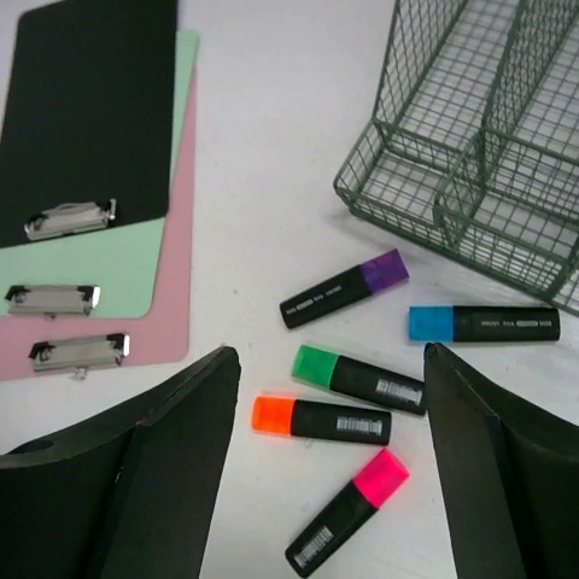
1. Pretend the robot grabs the purple-capped highlighter seen at (364, 280) and brings it to the metal clip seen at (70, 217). Does the gripper carry it left or right in the frame?
left
2. If the robot picked up the pink-capped highlighter seen at (362, 497), which horizontal direction would it need to carry it to reach the metal clip?
left
3. To reach the purple-capped highlighter seen at (364, 280), which vertical direction in the picture must the pink-capped highlighter seen at (362, 497) travel?
up
